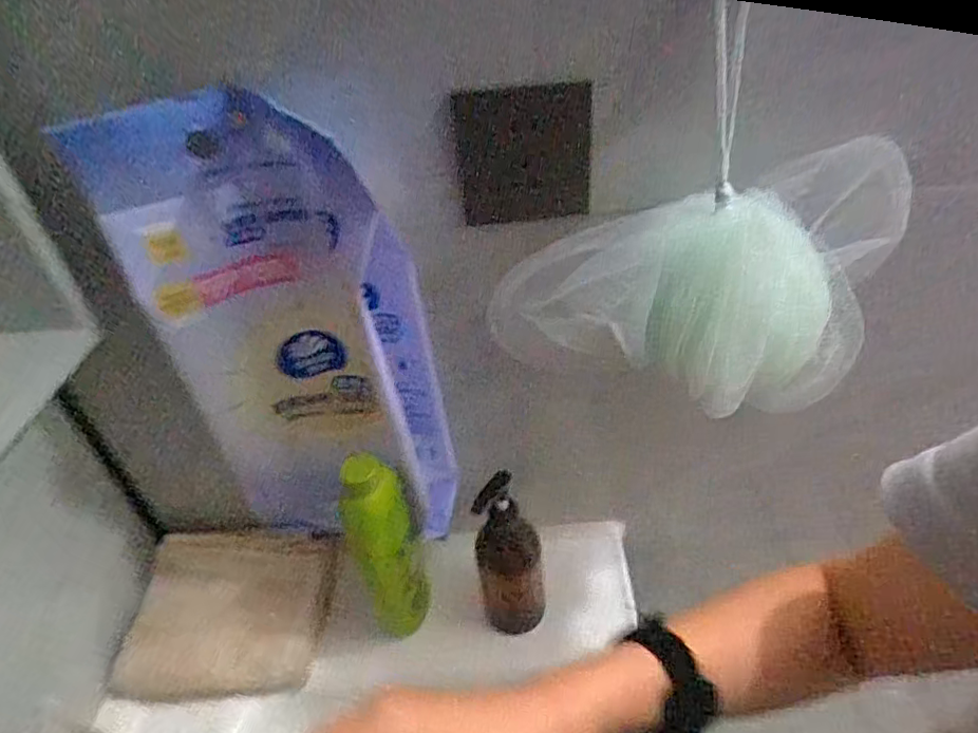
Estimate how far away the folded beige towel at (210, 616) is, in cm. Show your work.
Edges: (108, 692), (339, 539)
True size ~ 26.2 cm
Size in the image = sqrt((339 - 108)**2 + (692 - 539)**2) = 277 px
Focal length ~ 600 px
Distance = focal length * true size / size in the image = 600 * 26.2 / 277 = 56.8 cm
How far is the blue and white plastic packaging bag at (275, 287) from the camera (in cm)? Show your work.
Edges: (219, 86), (316, 529)
True size ~ 35.0 cm
Size in the image = sqrt((316 - 219)**2 + (529 - 86)**2) = 453 px
Distance = focal length * true size / size in the image = 600 * 35.0 / 453 = 46.4 cm
